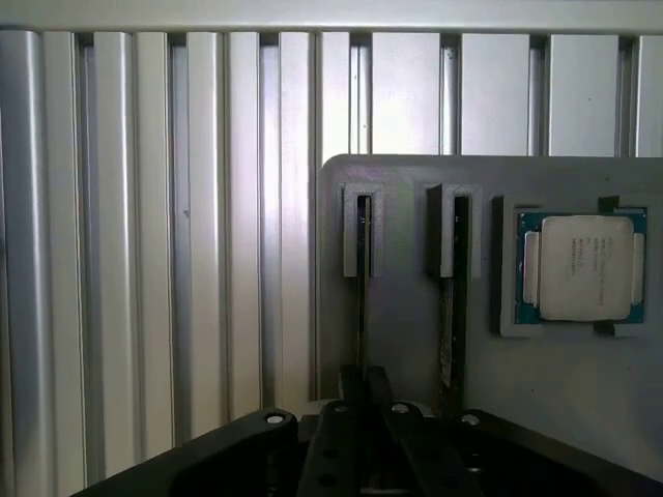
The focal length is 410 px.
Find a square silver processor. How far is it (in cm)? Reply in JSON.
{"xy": [585, 279], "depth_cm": 15.9}
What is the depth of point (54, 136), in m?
0.175
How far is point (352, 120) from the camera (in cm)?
17.6
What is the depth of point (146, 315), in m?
0.178
